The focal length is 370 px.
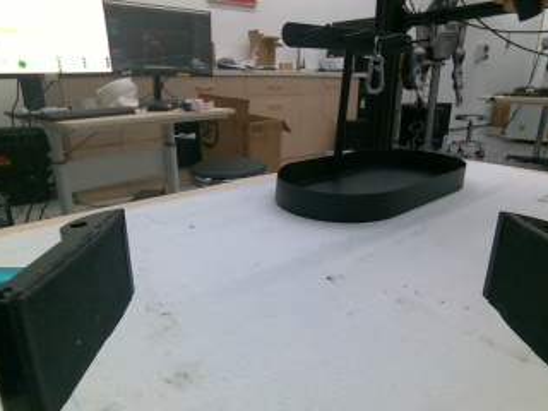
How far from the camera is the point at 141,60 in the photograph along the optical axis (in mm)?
1826

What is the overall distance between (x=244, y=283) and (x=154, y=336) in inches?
2.83

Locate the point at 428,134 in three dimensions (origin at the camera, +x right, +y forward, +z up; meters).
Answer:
(1.454, 3.490, 0.668)

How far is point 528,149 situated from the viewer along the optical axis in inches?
145.84

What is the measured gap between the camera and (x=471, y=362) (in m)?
0.182

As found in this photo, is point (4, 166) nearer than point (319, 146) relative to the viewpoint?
Yes

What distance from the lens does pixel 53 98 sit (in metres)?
1.813

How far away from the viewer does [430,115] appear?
3.441m

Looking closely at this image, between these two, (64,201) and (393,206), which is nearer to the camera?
(393,206)

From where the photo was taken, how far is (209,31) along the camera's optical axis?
1.951 meters

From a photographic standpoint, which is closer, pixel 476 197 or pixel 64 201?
pixel 476 197

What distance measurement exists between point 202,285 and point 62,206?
1.712 meters

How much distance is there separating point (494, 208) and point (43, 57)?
5.576ft

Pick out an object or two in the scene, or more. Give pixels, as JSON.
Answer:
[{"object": "carabiner", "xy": [374, 72]}]

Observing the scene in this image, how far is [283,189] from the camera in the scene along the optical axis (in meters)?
0.390

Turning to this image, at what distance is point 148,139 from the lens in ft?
7.457

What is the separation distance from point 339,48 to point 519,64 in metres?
4.115

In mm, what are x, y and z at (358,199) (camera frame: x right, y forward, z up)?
(81, 357, 6)
